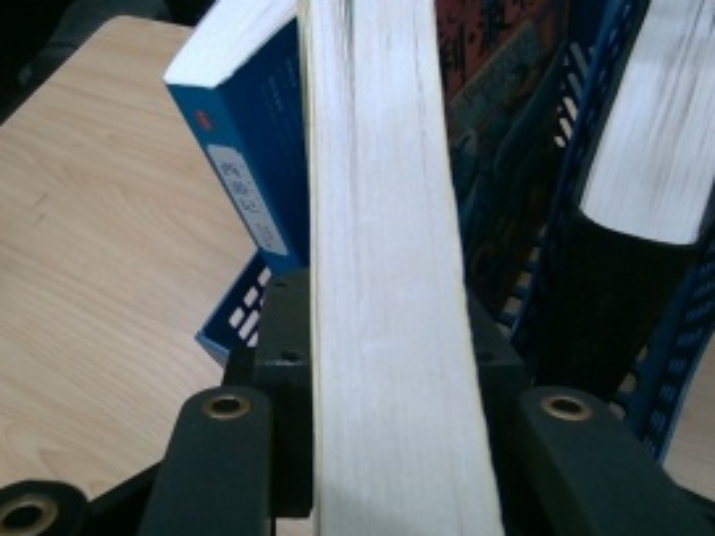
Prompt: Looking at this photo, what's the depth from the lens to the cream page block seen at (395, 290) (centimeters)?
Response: 7.5cm

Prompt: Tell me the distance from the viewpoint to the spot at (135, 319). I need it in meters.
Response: 0.467m

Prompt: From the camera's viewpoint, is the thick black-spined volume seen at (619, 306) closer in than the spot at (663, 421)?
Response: yes

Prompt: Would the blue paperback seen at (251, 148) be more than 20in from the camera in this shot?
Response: no

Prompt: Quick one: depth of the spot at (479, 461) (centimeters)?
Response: 6.6cm

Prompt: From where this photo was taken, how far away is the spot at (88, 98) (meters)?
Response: 0.646m

